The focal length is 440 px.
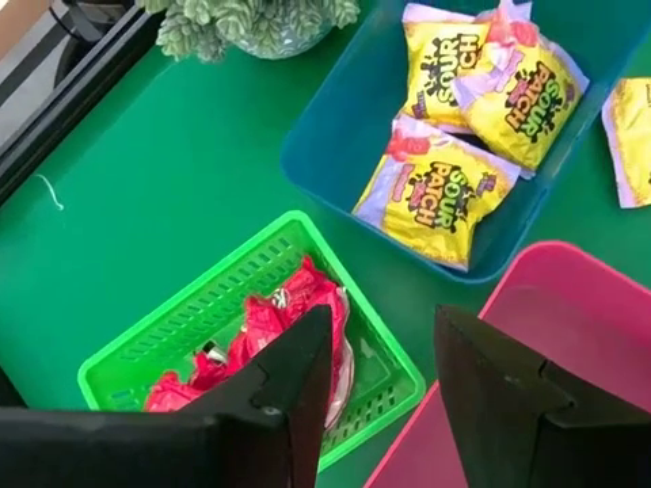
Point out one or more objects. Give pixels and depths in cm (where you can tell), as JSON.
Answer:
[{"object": "pink bin", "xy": [594, 366], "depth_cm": 23.6}, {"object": "green bin", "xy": [257, 340]}]

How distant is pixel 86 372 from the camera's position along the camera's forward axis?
23.3 centimetres

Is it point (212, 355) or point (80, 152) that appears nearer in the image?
point (212, 355)

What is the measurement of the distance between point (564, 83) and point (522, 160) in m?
0.051

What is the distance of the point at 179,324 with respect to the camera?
0.821 feet

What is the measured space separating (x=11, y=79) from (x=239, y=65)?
4.991 ft

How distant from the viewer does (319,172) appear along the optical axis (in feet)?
0.880

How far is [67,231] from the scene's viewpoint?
322mm

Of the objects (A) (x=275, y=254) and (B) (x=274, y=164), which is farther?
(B) (x=274, y=164)

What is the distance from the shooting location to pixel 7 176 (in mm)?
331

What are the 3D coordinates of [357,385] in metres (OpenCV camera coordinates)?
(0.019, 0.083, 0.256)

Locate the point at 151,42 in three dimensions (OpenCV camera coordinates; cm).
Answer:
(-13.7, -15.8, 34.3)

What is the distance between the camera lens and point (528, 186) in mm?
262

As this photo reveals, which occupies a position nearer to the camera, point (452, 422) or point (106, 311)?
point (452, 422)

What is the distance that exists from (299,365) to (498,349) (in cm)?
3.5

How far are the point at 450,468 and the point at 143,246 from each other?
242 millimetres

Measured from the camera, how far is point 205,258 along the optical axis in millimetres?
296

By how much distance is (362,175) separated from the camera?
285 mm
